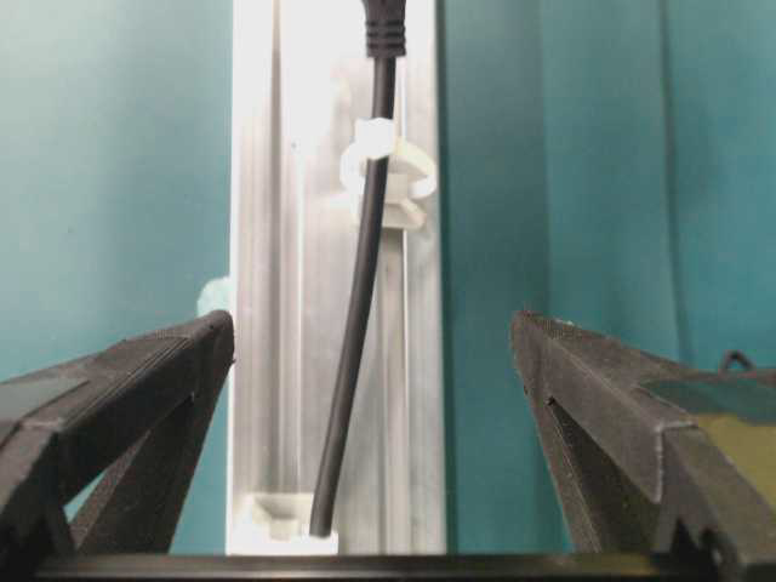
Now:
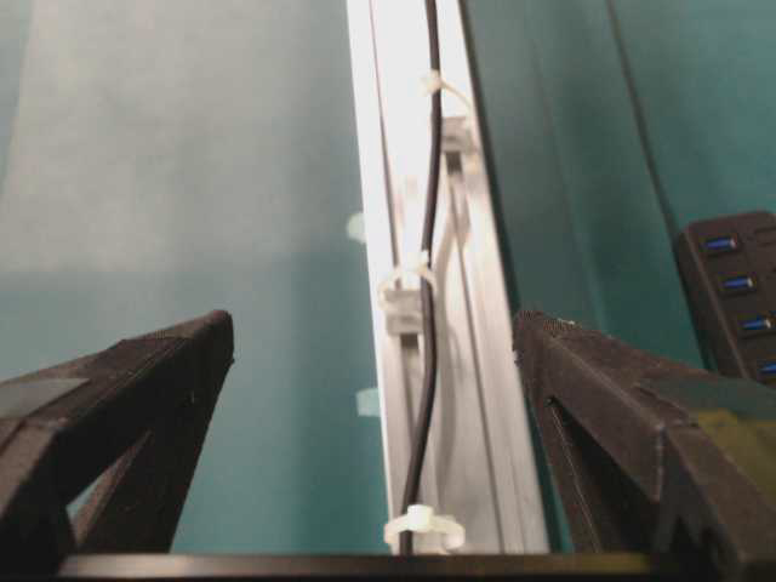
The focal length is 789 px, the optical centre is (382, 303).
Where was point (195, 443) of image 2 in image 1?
on the gripper
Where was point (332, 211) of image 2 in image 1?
[176, 272]
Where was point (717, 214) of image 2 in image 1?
[749, 339]
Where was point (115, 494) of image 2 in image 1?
on the gripper
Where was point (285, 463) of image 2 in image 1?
out of view
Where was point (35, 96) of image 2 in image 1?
out of view
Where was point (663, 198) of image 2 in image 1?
[681, 303]
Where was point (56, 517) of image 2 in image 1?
on the gripper
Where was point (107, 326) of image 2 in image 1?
out of view
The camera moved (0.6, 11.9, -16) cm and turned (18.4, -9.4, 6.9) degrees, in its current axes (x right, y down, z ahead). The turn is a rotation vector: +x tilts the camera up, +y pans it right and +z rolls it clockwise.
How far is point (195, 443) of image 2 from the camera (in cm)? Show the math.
Match in image 1: it moves with the camera, so can't triangulate
Estimated depth ≈ 13.4 cm
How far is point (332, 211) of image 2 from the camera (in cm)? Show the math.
Match in image 1: (176, 272)
Lens distortion: small
With the camera's turn undone = (176, 272) rotated by (-18.4, 9.4, -6.9) degrees = (318, 547)
Shift in y = 547 - 211 = 336 px
Pixels from centre = 547 - 303 = 244 px
Depth = (focal length * move down - pixels from centre * move ahead) / shift = (789 * 11.9 - 244 * (-16)) / 336 = (9389.1 - (-3904)) / 336 = 13293.1 / 336 = 39.6 cm
